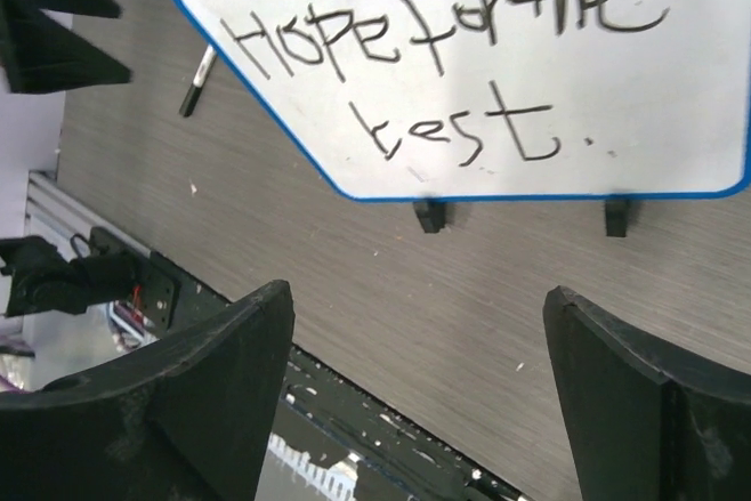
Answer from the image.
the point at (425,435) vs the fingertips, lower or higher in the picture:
lower
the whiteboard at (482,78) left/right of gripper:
right
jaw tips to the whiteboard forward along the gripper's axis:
15.6 centimetres
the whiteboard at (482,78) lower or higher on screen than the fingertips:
higher
